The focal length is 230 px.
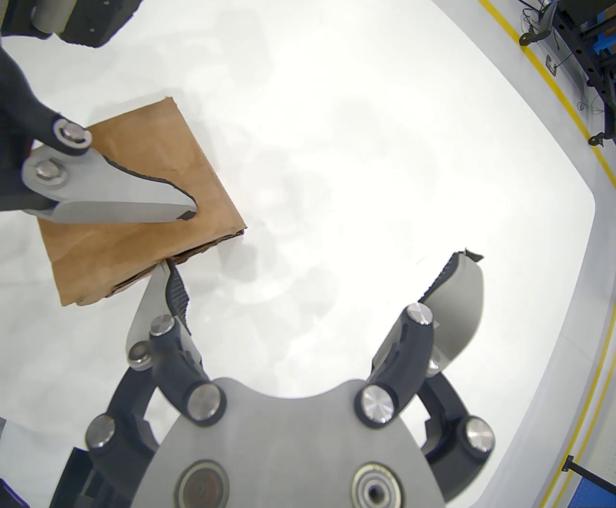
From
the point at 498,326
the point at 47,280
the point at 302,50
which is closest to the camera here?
the point at 47,280

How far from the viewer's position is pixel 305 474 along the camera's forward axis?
1.81 inches

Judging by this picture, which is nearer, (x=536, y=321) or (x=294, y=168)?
(x=294, y=168)

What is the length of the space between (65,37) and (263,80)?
145 millimetres

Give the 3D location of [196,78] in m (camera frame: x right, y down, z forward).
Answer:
(-0.085, -0.146, 0.193)

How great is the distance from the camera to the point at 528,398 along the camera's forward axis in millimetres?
346

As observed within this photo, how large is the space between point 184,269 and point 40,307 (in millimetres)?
114

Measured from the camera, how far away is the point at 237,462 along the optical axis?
0.048 metres

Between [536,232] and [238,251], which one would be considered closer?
[238,251]

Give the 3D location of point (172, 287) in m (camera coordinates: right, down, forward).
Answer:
(-0.055, 0.018, 0.103)

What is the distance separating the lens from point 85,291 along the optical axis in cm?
10.1

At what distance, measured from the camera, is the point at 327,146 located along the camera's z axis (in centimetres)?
22.7

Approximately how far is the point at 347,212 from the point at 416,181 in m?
0.096

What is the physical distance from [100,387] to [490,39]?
202.3 cm

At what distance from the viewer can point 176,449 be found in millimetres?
49

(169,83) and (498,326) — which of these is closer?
(169,83)

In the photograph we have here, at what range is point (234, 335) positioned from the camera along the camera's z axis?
0.215 m

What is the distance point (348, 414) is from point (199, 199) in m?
0.107

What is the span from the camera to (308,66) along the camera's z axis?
8.54 inches

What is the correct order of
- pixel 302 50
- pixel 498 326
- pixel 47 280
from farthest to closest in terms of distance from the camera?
pixel 498 326 > pixel 302 50 > pixel 47 280

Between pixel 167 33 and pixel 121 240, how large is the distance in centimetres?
19.9

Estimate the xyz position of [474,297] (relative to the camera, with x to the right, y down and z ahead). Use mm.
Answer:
(61, 17, 75)

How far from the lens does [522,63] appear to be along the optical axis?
1193 mm
